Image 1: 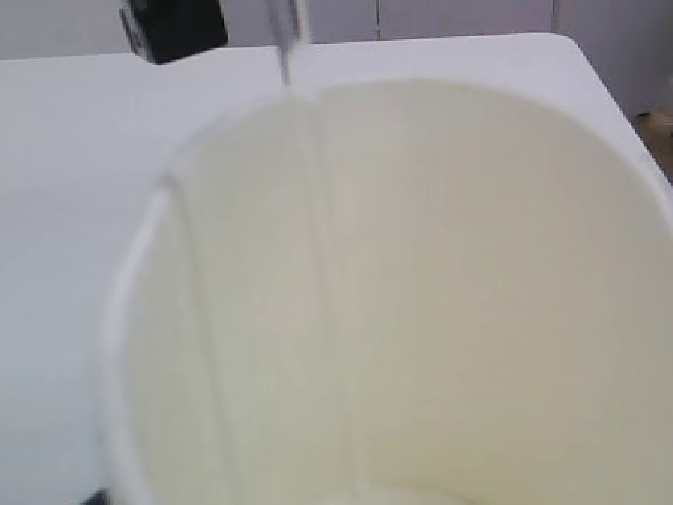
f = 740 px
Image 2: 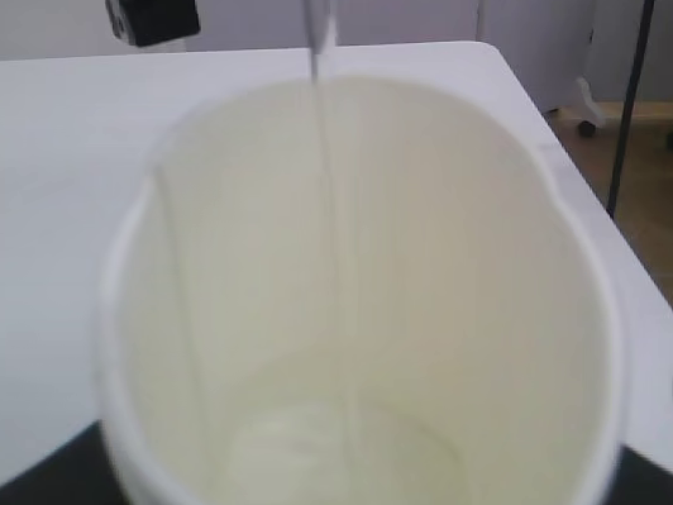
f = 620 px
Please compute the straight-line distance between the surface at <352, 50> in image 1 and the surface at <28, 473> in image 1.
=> My estimate is 39.9cm.
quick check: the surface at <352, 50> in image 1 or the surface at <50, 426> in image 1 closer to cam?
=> Closer: the surface at <50, 426> in image 1
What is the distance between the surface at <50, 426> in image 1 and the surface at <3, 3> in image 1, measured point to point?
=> I get 60.0cm.
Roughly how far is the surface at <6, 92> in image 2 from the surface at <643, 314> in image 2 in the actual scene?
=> ~50.5cm
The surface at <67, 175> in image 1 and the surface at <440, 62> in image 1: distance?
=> I get 26.4cm.
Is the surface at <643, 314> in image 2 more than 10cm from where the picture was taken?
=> yes
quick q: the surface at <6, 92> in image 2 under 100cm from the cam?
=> yes
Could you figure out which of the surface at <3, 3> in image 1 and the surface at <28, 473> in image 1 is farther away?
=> Probably the surface at <3, 3> in image 1.
